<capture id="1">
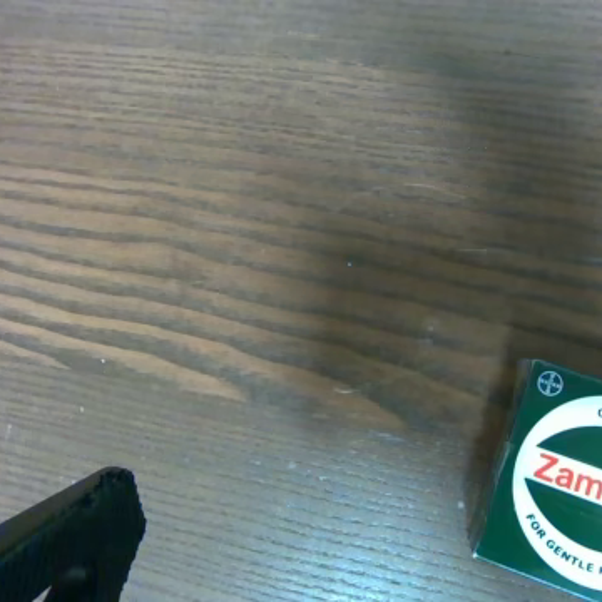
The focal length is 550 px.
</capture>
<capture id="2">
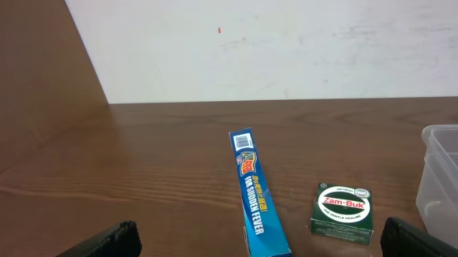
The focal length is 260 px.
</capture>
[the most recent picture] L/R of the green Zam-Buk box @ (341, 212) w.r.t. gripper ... right
